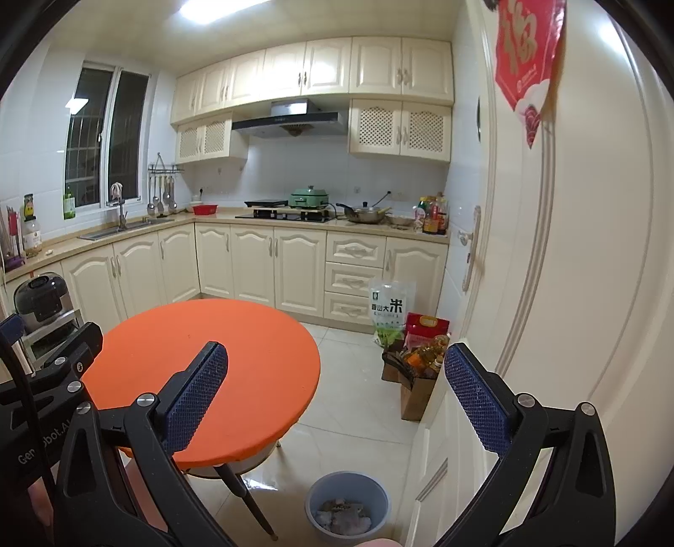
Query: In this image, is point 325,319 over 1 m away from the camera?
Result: yes
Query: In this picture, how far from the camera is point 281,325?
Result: Point 281,325 appears at a camera distance of 0.68 m.
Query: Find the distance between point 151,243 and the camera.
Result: Point 151,243 appears at a camera distance of 1.72 m.
